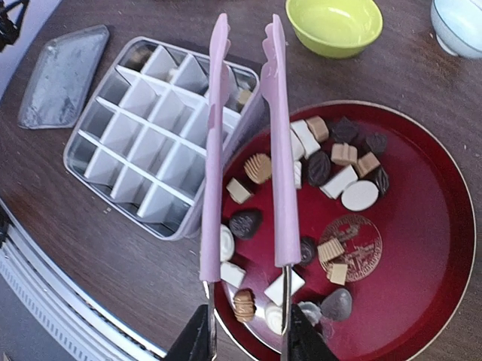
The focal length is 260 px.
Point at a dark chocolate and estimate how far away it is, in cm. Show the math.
Location: (343, 131)
Endpoints: (336, 122), (353, 139)
Apparent span = sqrt((353 - 336)**2 + (139 - 122)**2) = 24 px
Real span ~ 2.4 cm
Distance = focal length * real span / apparent span = 260 * 2.4 / 24 = 26.0 cm
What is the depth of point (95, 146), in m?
0.284
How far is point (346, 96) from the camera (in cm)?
27.0
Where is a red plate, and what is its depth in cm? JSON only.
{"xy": [410, 248], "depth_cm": 23.1}
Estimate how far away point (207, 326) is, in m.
0.079
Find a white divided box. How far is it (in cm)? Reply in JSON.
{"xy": [136, 147], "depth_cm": 24.2}
